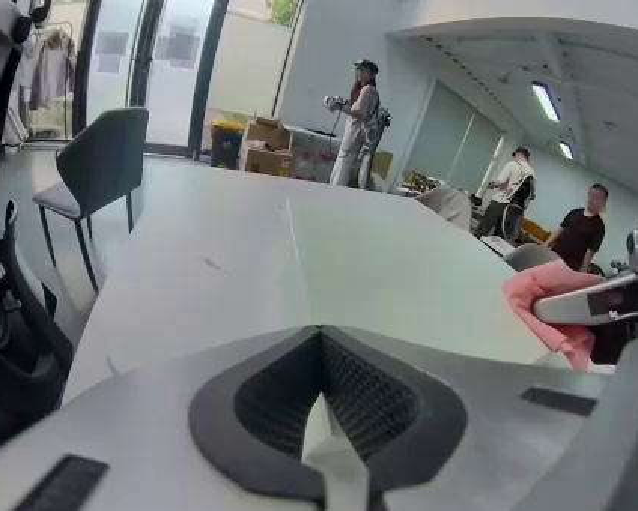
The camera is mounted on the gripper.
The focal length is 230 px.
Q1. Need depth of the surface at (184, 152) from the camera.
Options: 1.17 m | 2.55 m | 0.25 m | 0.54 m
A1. 2.55 m

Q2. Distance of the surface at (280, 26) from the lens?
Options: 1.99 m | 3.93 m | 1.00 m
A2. 1.99 m

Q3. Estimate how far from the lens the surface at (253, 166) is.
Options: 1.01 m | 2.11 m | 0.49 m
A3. 2.11 m

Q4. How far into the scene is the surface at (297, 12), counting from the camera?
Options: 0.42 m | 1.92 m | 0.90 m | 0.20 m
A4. 1.92 m

